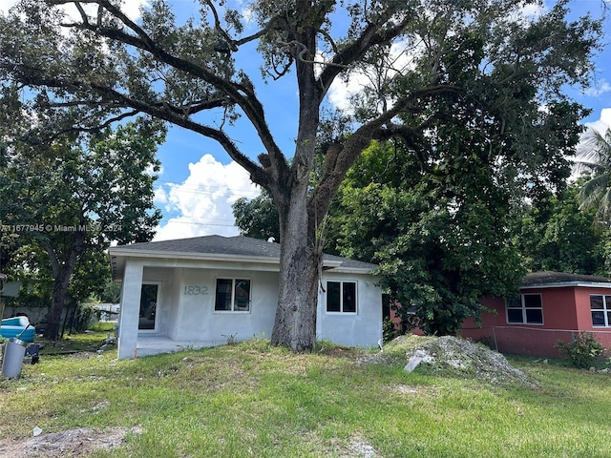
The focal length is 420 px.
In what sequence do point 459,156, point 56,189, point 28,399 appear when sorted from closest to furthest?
point 28,399, point 459,156, point 56,189

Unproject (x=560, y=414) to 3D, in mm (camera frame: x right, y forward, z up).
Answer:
(3936, 6461, -2862)

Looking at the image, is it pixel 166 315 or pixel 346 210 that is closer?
pixel 166 315

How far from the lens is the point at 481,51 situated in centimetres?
1382

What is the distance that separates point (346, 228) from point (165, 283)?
7.53 meters

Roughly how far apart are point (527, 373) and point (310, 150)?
310 inches

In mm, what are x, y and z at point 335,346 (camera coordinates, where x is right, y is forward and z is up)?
(827, 11523, -3241)

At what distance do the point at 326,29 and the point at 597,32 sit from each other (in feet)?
23.8

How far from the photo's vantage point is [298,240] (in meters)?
11.1

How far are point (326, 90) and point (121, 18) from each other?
5.68 m

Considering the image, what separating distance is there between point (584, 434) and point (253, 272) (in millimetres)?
10235

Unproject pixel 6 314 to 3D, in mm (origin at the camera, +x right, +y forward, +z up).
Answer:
(-16990, 23797, -4850)

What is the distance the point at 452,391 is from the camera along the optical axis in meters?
7.20

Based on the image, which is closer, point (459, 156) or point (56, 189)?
point (459, 156)

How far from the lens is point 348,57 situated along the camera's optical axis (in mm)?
12203

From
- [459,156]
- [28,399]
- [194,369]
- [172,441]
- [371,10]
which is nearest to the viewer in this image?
[172,441]

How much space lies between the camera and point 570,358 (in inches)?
531

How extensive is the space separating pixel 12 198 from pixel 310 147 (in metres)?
14.1

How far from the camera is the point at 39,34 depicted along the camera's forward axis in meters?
10.5

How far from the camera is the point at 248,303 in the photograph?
14.0 meters

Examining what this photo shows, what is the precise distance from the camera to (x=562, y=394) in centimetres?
814

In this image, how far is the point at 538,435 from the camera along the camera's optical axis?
17.5 feet
